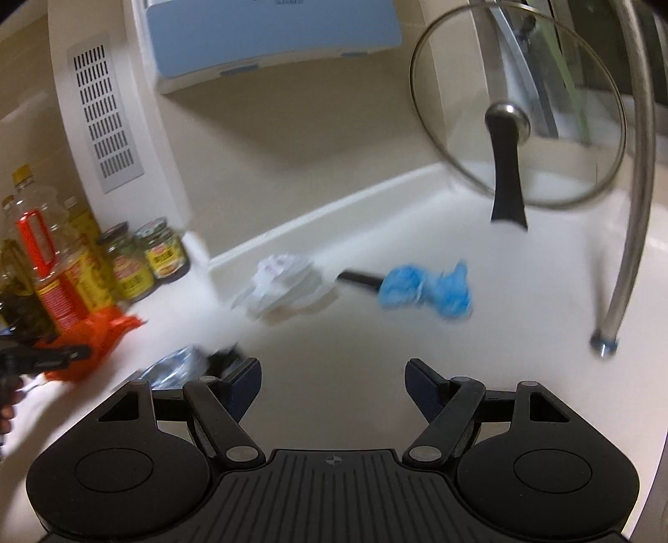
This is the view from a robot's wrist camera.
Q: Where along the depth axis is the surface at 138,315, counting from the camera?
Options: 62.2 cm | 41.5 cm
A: 41.5 cm
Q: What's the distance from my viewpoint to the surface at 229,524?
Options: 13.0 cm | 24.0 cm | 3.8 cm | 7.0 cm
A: 3.8 cm
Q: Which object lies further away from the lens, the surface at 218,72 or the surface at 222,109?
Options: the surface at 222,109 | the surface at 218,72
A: the surface at 222,109
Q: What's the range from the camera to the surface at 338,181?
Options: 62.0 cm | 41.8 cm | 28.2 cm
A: 41.8 cm
